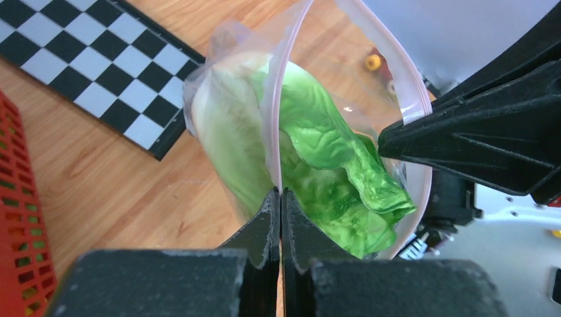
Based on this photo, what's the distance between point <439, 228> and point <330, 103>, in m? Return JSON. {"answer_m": 0.323}
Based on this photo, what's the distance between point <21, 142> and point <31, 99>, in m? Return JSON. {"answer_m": 0.074}
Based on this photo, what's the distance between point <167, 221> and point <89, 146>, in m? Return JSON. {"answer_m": 0.146}
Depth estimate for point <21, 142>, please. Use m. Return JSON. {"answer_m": 0.352}
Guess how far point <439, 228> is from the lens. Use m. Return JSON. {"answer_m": 0.406}
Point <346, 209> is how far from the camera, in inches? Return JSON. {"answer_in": 6.5}
